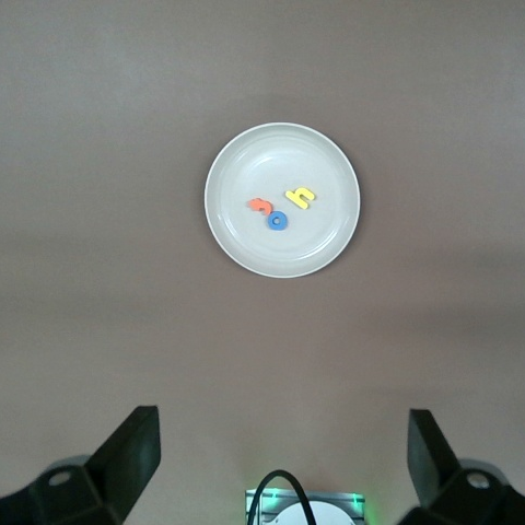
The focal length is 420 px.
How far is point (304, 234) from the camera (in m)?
0.570
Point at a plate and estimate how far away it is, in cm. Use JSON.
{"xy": [282, 186], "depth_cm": 55.3}
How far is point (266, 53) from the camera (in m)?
0.516
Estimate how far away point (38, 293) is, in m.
0.607
